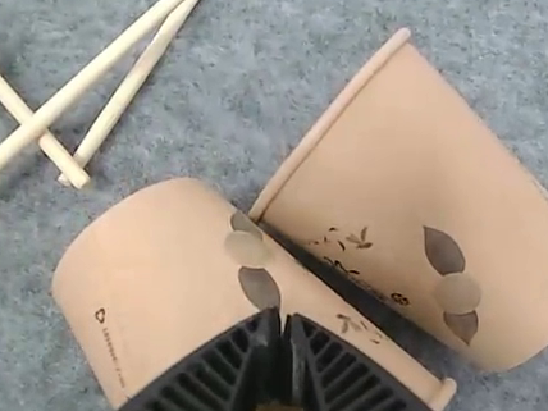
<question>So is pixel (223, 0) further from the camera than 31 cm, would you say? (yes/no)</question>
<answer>no</answer>
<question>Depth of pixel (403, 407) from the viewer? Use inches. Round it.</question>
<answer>4 in</answer>
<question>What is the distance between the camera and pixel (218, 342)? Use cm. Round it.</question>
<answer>12 cm</answer>
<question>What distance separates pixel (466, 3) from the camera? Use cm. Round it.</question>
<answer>26 cm</answer>
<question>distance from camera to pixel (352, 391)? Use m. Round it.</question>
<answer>0.10 m</answer>
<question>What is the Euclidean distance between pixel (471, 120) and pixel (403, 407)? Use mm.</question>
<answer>89 mm</answer>
